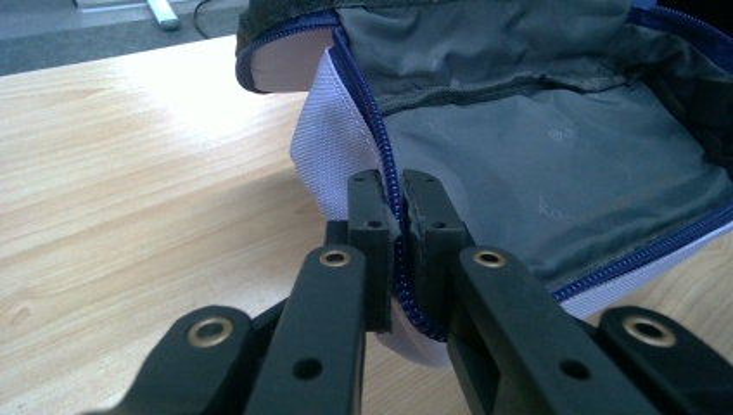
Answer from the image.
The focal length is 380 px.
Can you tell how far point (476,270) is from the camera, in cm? 7.0 centimetres.
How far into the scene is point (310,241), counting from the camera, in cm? 24.5 centimetres.
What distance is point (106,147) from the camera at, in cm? 25.9 centimetres.
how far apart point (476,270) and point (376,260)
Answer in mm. 22 millimetres.
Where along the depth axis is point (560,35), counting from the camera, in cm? 20.3 centimetres.
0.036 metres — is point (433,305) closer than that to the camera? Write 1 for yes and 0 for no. 0
